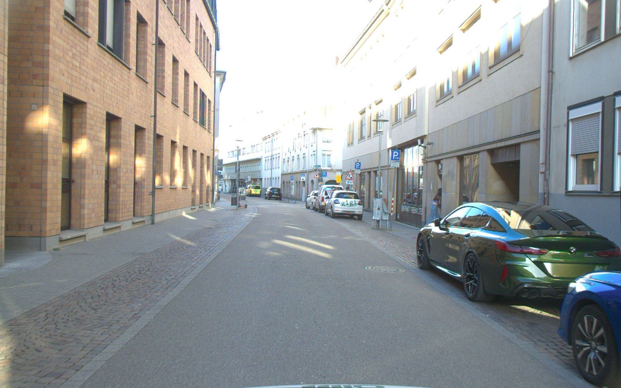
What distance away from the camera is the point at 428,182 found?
23153 mm

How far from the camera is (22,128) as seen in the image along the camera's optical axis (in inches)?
443

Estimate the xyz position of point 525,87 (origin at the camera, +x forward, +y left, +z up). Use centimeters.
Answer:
(1323, -531, 250)

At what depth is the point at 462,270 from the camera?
952 cm

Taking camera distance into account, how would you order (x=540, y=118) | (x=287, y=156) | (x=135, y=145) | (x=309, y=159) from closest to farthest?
(x=540, y=118)
(x=135, y=145)
(x=309, y=159)
(x=287, y=156)

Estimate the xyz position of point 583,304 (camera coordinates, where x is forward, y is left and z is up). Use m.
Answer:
(4.74, -2.43, -0.98)

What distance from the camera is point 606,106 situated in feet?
31.6

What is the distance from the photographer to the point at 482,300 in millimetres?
7412

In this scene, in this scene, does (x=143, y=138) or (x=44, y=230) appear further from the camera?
(x=143, y=138)

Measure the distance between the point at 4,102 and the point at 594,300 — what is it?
9.35m

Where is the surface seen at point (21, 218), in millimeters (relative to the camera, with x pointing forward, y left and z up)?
(11283, 6357, -561)

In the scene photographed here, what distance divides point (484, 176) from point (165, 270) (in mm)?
10426

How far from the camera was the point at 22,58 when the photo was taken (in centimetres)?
1124

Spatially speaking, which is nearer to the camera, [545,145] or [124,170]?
[545,145]

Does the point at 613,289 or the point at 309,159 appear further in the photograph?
the point at 309,159

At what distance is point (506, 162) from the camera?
15.8m

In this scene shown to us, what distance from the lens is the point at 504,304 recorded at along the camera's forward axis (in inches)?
271

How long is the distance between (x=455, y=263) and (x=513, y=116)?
18.8ft

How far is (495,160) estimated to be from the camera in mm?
15744

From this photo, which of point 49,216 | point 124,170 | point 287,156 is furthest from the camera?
point 287,156

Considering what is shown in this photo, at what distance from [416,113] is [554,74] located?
13280mm

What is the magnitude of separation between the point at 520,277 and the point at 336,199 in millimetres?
21677

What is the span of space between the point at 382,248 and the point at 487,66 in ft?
22.0
